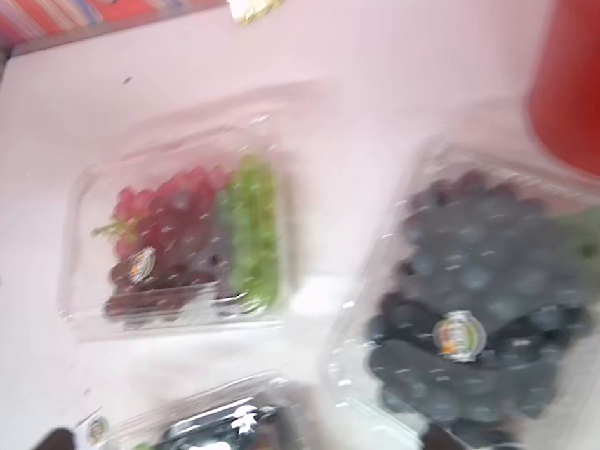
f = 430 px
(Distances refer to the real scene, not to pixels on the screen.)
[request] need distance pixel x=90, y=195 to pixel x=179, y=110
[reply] Around 144 mm, point to point.
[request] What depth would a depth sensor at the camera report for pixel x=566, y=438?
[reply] Roughly 289 mm from the viewpoint.
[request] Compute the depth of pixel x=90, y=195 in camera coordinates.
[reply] Around 484 mm.
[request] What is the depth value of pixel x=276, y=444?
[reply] That's 310 mm.
